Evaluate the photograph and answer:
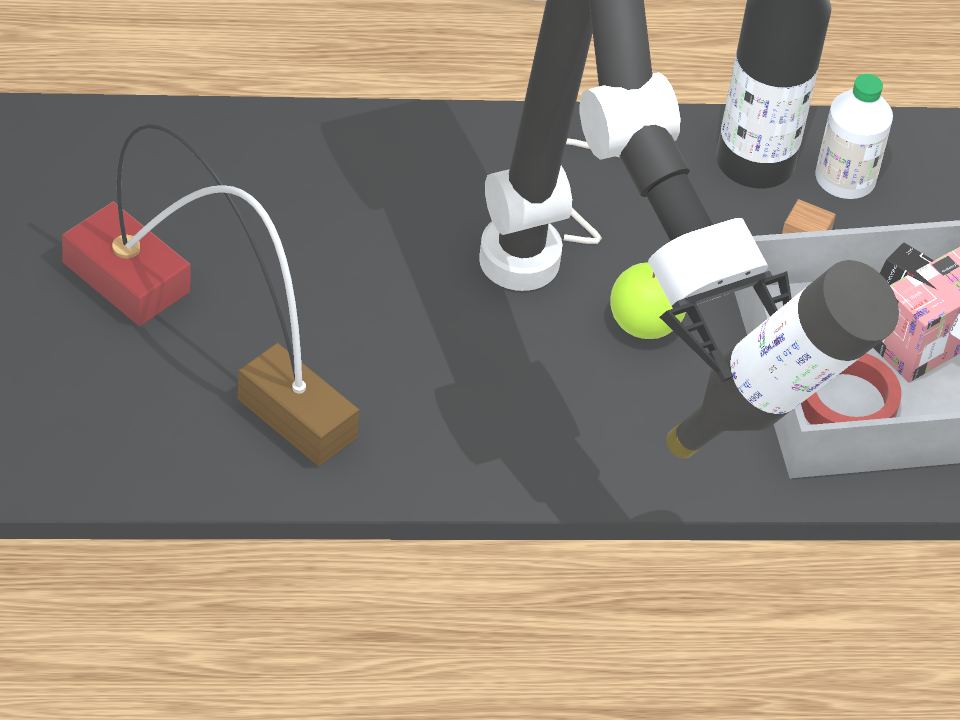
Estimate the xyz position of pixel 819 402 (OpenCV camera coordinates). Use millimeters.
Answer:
(344, 43, 3249)

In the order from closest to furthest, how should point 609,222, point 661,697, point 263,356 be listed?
point 263,356 < point 609,222 < point 661,697

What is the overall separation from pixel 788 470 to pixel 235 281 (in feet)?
1.982

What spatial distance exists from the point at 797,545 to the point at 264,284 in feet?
3.965

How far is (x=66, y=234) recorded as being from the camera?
328.4cm

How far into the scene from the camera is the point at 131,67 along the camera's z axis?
4.762 meters

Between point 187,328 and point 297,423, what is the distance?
19.3 centimetres

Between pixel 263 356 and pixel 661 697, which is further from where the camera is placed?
pixel 661 697

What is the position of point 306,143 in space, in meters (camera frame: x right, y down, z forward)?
(-0.187, -0.234, 3.459)

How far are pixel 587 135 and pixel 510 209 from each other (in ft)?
1.206

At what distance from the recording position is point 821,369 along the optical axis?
2741 millimetres

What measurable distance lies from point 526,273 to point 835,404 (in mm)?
346

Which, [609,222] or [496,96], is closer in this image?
[609,222]

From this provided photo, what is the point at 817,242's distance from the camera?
333.8 cm

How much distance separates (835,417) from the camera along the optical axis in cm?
323.8

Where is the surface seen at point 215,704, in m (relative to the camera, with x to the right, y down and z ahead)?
(-0.334, 0.435, 4.051)

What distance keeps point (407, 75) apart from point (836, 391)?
1645 millimetres

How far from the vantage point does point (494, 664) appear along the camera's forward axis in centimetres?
412.6

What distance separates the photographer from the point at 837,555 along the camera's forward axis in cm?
428.6

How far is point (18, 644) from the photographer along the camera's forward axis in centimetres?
408.4

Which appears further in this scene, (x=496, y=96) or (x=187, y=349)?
(x=496, y=96)

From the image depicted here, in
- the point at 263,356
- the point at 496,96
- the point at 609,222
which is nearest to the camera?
the point at 263,356

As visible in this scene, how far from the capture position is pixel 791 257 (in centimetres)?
335.0
